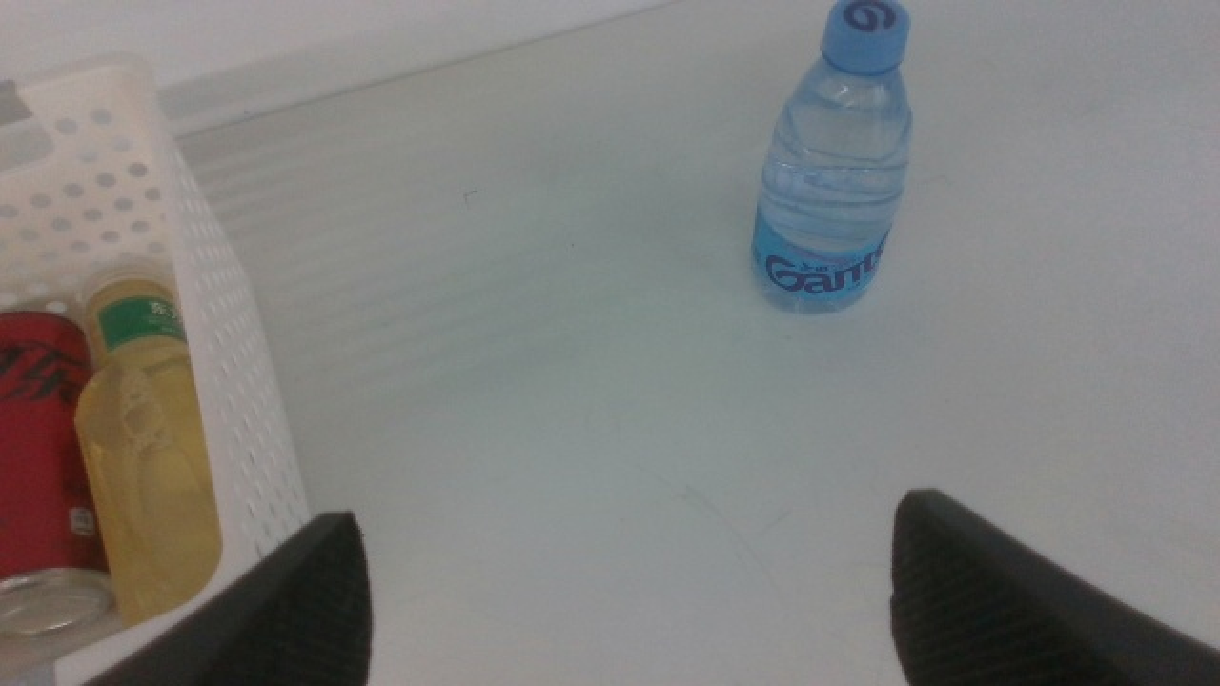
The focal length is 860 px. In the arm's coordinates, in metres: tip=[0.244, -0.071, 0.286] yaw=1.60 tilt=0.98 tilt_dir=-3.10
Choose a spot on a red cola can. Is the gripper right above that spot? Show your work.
Red cola can: pixel (40, 475)
Spot straight below the gripper: below the picture
Gap right in the picture: about -0.233 m
Gap up in the picture: about 0.115 m
Picture right, in the arm's axes = (cos(yaw), sin(yaw)) = (cos(1.60), sin(1.60)) = (-0.029, 1.000)
Picture up, in the arm's axes = (-sin(yaw), cos(yaw)) = (-1.000, -0.029)
Move = gap right * picture right + gap up * picture up = -0.233 * (-0.029, 1.000) + 0.115 * (-1.000, -0.029) = (-0.108, -0.236) m
Target = tip + move = (0.244, -0.071) + (-0.108, -0.236) = (0.136, -0.307) m
Distance to move = sqrt((-0.108)^2 + (-0.236)^2) = 0.260 m
Lined up (within 0.02 m)? 0.260 >= 0.02, so no
